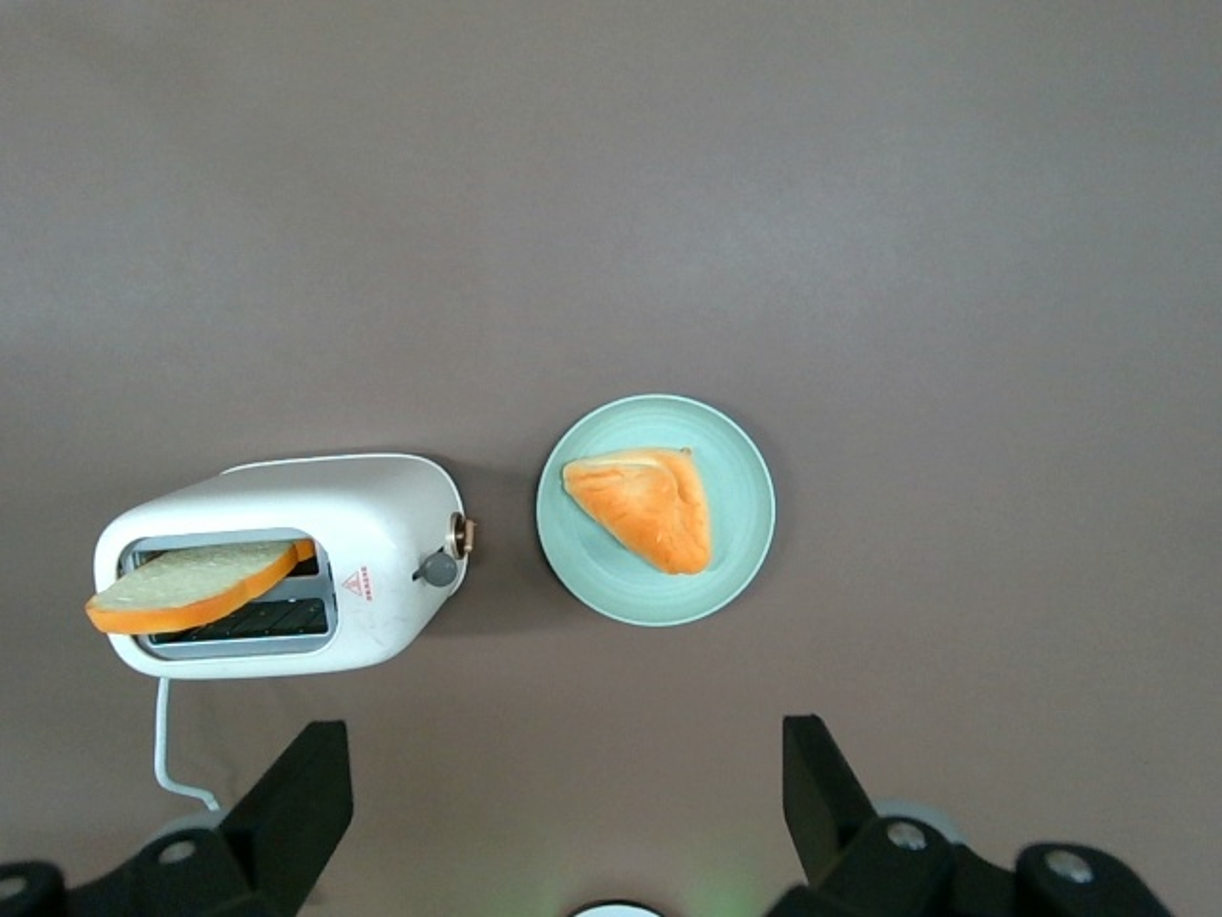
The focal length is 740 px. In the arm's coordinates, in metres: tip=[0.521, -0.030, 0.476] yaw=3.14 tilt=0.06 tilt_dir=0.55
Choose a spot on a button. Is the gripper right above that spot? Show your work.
Button: pixel (442, 566)
Spot straight below the gripper: (641, 431)
Offset right in the picture ≈ -0.135 m
Offset up in the picture ≈ -0.074 m
Picture right, in the arm's axes = (cos(yaw), sin(yaw)) = (cos(3.14), sin(3.14)) = (-1.000, 0.002)
Picture up, in the arm's axes = (-sin(yaw), cos(yaw)) = (-0.002, -1.000)
Move = offset right * picture right + offset up * picture up = -0.135 * (-1.000, 0.002) + (-0.074) * (-0.002, -1.000) = (0.135, 0.074) m
Target = tip + move = (0.521, -0.030) + (0.135, 0.074) = (0.656, 0.044) m
Length of the move = sqrt(0.135^2 + 0.074^2) = 0.154 m
Lined up (within 0.02 m)? 0.154 >= 0.02, so no
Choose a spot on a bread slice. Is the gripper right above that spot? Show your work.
Bread slice: pixel (197, 583)
Spot straight below the gripper: (641, 431)
Offset right in the picture ≈ -0.273 m
Offset up in the picture ≈ -0.067 m
Picture right, in the arm's axes = (cos(yaw), sin(yaw)) = (cos(3.14), sin(3.14)) = (-1.000, 0.002)
Picture up, in the arm's axes = (-sin(yaw), cos(yaw)) = (-0.002, -1.000)
Move = offset right * picture right + offset up * picture up = -0.273 * (-1.000, 0.002) + (-0.067) * (-0.002, -1.000) = (0.273, 0.066) m
Target = tip + move = (0.521, -0.030) + (0.273, 0.066) = (0.794, 0.036) m
Length of the move = sqrt(0.273^2 + 0.066^2) = 0.281 m
Lined up (within 0.02 m)? 0.281 >= 0.02, so no
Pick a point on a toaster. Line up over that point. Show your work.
Toaster: pixel (392, 526)
Spot straight below the gripper: (641, 431)
Offset right in the picture ≈ -0.164 m
Offset up in the picture ≈ -0.043 m
Picture right, in the arm's axes = (cos(yaw), sin(yaw)) = (cos(3.14), sin(3.14)) = (-1.000, 0.002)
Picture up, in the arm's axes = (-sin(yaw), cos(yaw)) = (-0.002, -1.000)
Move = offset right * picture right + offset up * picture up = -0.164 * (-1.000, 0.002) + (-0.043) * (-0.002, -1.000) = (0.164, 0.043) m
Target = tip + move = (0.521, -0.030) + (0.164, 0.043) = (0.685, 0.013) m
Length of the move = sqrt(0.164^2 + 0.043^2) = 0.170 m
Lined up before moving (within 0.02 m)? 0.170 >= 0.02, so no
